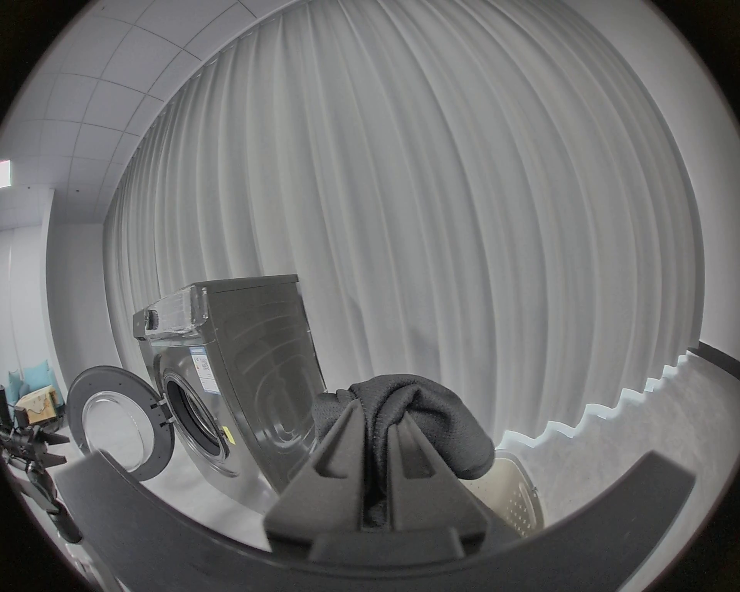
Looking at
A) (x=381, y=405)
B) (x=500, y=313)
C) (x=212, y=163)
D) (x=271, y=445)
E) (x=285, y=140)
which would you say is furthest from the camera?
(x=212, y=163)

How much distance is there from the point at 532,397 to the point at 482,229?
0.635 metres

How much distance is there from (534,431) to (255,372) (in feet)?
3.419

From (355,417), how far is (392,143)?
0.739 meters

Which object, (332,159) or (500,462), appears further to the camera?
(332,159)

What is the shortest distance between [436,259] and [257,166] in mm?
872

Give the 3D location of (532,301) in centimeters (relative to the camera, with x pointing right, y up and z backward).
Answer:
(52.0, -1.9, -54.0)

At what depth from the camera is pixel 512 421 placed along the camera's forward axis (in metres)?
0.599

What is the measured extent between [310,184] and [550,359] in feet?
3.583

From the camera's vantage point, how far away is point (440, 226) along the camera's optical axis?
0.586 m

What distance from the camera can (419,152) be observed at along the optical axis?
552mm

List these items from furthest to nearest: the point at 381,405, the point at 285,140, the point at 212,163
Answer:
the point at 212,163
the point at 285,140
the point at 381,405

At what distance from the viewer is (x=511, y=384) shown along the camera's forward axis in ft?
1.897

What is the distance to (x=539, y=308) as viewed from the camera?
53.1cm

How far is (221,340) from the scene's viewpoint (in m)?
0.371

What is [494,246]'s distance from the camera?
0.538 metres

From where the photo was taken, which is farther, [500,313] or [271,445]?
[500,313]

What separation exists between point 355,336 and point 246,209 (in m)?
0.827

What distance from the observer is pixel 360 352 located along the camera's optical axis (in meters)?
0.770

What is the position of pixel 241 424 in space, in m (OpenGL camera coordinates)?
(-0.297, -0.299, -0.360)

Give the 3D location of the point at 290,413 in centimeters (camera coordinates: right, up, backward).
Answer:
(-24.4, -35.8, -52.7)

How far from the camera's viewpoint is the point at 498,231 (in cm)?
53.6

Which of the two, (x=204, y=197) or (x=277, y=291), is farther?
(x=204, y=197)
